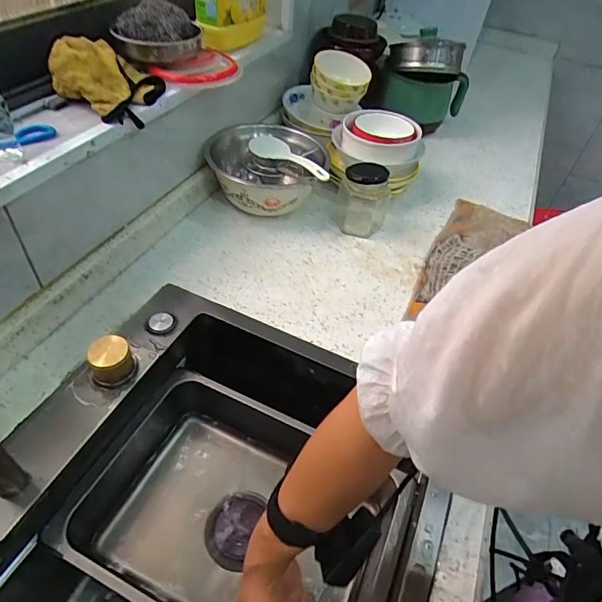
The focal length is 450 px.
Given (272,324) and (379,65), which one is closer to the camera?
(272,324)

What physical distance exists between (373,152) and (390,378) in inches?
22.18

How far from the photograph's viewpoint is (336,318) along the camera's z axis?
640 millimetres

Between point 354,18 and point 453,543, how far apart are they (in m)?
0.95

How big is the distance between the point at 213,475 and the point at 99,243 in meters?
0.35

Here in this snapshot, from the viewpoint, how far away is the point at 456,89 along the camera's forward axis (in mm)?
1059

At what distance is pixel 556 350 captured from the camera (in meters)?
0.21

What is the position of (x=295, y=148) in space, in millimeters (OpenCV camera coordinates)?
(-10, -276, 802)

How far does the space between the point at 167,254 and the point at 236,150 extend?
23.0cm

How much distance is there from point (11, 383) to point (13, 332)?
0.06 m

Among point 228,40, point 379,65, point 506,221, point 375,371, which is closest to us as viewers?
point 375,371

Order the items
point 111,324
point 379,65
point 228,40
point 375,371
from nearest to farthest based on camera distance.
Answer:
point 375,371 → point 111,324 → point 228,40 → point 379,65

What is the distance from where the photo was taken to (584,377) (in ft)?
0.67

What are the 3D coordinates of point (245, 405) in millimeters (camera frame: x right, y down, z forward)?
(-73, 137, 586)

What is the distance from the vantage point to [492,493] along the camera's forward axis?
0.993 feet

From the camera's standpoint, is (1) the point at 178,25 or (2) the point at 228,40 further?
(2) the point at 228,40

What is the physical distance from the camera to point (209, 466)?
23.84 inches

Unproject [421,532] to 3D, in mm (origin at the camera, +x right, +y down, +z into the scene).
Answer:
(121, 232, 446)

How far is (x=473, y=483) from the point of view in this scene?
299 millimetres

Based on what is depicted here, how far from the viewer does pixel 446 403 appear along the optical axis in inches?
10.32

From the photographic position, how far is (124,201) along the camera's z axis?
62.7cm

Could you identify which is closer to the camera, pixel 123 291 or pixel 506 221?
pixel 123 291

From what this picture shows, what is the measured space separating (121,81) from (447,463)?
0.59 metres
